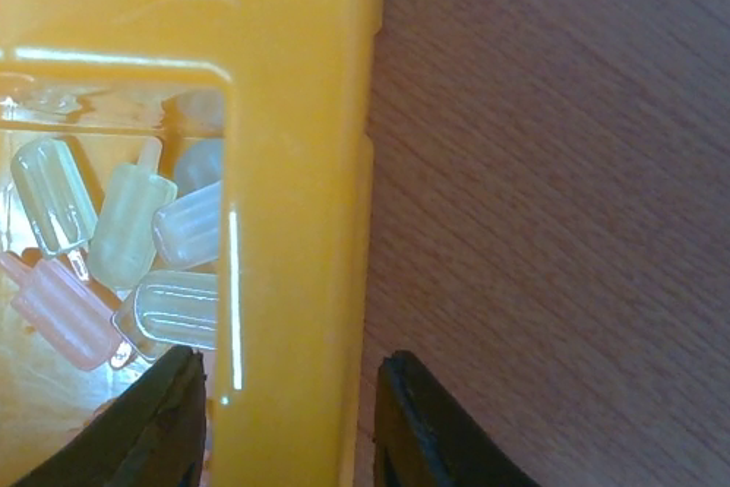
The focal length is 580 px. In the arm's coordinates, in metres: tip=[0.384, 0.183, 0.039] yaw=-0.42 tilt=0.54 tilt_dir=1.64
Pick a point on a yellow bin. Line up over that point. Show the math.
Yellow bin: at (296, 122)
Where the gripper would land: (295, 382)
Offset right in the picture ≈ 0.013 m
Offset up in the picture ≈ 0.037 m
Picture right, in the arm's axes = (cos(yaw), sin(yaw)) = (cos(-0.42), sin(-0.42)) = (0.913, -0.408)
Picture up, in the arm's axes = (-sin(yaw), cos(yaw)) = (0.408, 0.913)
Move = offset right × picture right + offset up × picture up = 0.013 × (0.913, -0.408) + 0.037 × (0.408, 0.913) = (0.027, 0.028) m
Target = tip + move = (0.384, 0.183) + (0.027, 0.028) = (0.411, 0.211) m
Distance to move = √(0.027² + 0.028²) = 0.039 m
Already lined up (within 0.02 m)? 0.039 ≥ 0.02, so no
